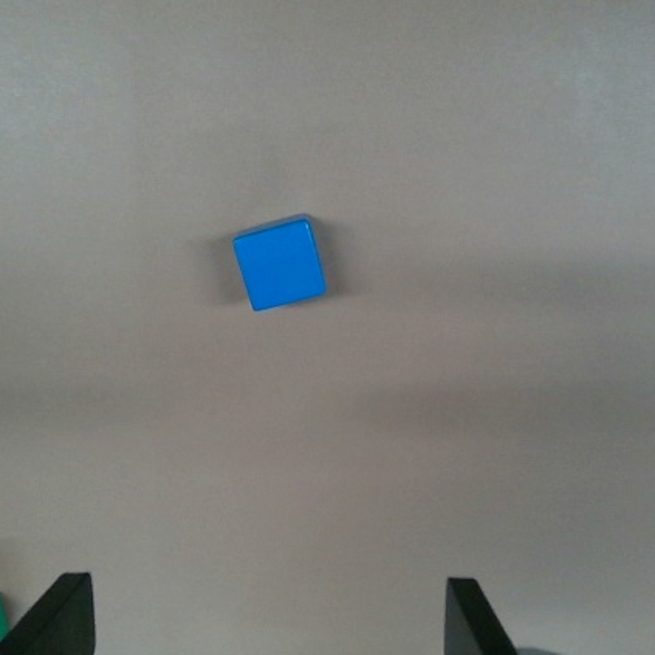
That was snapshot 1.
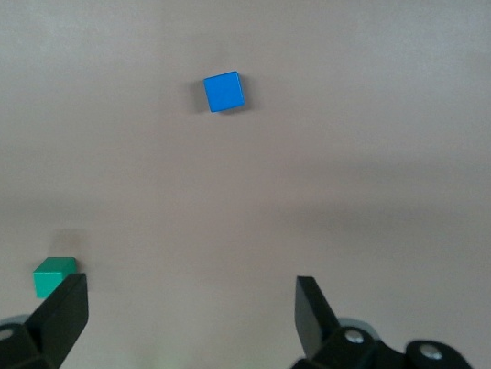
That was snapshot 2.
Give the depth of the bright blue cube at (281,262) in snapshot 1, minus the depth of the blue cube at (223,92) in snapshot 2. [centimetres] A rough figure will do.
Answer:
-12
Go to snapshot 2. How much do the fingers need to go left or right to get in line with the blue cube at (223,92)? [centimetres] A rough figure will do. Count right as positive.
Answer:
2
